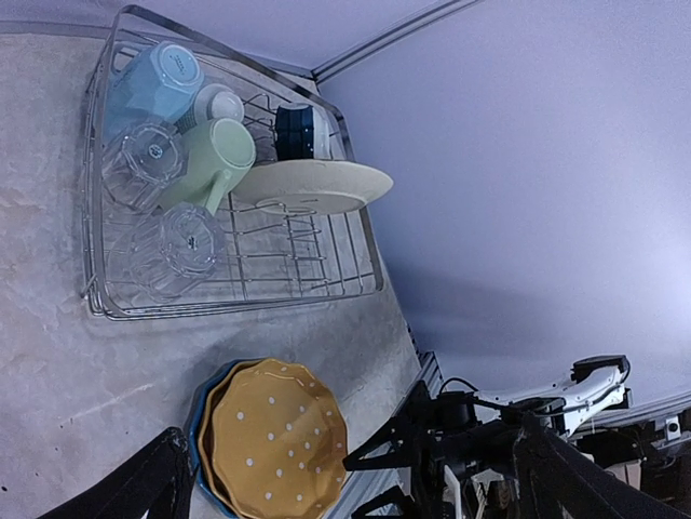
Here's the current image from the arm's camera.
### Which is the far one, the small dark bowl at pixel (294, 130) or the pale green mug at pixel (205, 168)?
the small dark bowl

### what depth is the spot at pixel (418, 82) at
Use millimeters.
about 774mm

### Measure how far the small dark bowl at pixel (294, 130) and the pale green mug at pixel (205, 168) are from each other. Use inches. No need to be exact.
about 8in

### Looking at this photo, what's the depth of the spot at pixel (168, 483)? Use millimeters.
about 80mm

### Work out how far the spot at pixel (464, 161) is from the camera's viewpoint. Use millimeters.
about 775mm

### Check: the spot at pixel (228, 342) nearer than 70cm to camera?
yes

